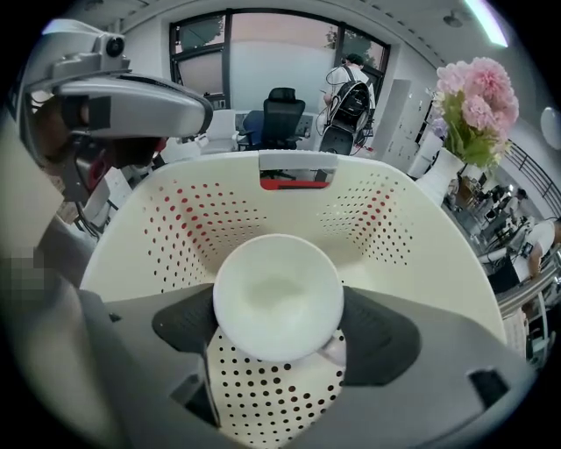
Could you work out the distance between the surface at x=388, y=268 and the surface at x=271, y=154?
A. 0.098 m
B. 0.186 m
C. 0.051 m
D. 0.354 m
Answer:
B.
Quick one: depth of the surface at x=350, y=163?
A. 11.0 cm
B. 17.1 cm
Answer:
A.
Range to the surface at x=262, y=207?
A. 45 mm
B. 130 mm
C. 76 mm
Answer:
B.
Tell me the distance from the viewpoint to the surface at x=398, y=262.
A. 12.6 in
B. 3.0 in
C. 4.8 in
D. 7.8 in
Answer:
C.
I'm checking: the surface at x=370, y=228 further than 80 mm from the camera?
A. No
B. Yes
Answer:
B.
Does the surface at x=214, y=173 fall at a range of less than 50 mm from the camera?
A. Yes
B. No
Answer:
B.
